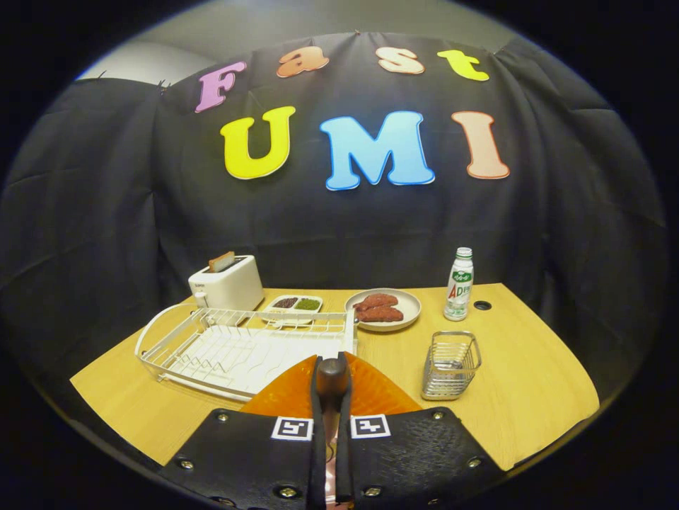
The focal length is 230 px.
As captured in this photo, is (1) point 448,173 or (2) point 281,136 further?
(2) point 281,136

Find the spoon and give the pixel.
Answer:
[332,373]

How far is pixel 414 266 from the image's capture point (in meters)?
0.74

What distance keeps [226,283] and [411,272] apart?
565 millimetres

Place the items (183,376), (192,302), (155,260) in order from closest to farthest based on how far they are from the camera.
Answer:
(183,376) → (192,302) → (155,260)

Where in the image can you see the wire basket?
[450,365]

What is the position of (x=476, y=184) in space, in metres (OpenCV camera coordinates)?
(0.450, -0.270, 0.635)

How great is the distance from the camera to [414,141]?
0.64 m

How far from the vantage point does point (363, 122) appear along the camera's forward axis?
2.156ft

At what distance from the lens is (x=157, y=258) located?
33.24 inches

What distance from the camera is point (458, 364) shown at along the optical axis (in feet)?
1.06

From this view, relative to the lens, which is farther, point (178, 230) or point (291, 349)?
point (178, 230)

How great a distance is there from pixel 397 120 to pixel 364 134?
5.09 inches

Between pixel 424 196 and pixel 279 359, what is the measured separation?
655 millimetres

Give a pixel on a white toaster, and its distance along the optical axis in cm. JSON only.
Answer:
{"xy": [227, 283], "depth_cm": 53.0}

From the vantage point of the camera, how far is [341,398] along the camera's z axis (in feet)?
0.27

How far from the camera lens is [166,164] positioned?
2.545 feet

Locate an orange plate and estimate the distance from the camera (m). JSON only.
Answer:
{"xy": [377, 394], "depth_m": 0.085}

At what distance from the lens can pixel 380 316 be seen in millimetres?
542

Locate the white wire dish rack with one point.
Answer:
[227, 347]

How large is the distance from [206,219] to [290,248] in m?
0.39

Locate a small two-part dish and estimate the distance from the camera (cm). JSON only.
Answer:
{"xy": [295, 305], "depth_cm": 64.7}

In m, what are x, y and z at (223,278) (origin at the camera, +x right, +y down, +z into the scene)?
(-0.286, 0.063, 0.522)
